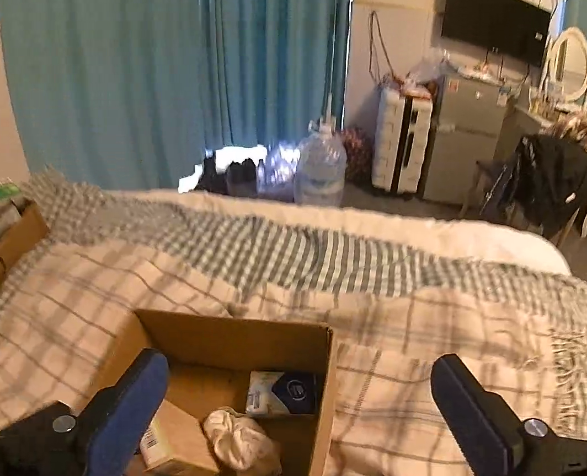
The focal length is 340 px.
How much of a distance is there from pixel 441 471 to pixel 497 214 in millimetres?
1288

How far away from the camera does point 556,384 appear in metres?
0.326

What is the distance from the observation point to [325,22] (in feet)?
6.046

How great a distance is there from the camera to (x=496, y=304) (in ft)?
1.351

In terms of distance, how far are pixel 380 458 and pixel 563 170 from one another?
1309 mm

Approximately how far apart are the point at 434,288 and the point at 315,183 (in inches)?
56.93

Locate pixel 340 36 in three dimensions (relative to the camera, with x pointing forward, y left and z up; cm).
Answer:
(189.4, -29.2, 130.3)

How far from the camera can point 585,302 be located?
1.455 ft

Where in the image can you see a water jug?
[321, 165]

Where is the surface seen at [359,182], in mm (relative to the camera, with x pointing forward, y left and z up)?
(2198, -436, 368)

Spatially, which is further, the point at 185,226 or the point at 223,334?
the point at 185,226

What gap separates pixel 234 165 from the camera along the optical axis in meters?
2.235

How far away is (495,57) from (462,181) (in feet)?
3.067

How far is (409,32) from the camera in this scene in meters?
1.800

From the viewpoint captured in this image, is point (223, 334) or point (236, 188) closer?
point (223, 334)

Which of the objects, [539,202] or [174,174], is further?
[174,174]

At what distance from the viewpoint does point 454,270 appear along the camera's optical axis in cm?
48.5

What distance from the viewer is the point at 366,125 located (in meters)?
2.189
